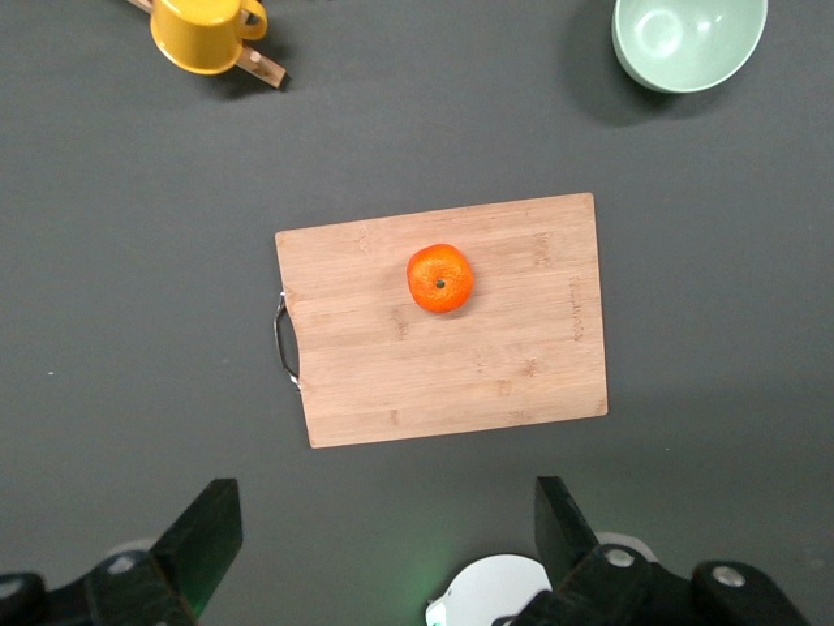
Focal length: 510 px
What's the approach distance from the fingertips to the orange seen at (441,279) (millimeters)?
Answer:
About 319 mm
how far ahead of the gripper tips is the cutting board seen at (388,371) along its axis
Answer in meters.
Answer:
About 0.383 m
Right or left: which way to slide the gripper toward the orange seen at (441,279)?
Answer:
Right
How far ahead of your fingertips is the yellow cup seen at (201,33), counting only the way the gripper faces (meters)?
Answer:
About 0.272 m
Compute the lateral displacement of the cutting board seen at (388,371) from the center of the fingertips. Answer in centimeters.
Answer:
Left: 2.5 cm
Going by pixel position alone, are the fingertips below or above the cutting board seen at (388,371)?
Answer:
Below
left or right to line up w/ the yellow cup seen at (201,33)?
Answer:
Left
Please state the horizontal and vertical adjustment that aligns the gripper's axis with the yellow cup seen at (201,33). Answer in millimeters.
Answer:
Left: 171 mm, then up: 274 mm
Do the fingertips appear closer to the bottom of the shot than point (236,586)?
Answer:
No
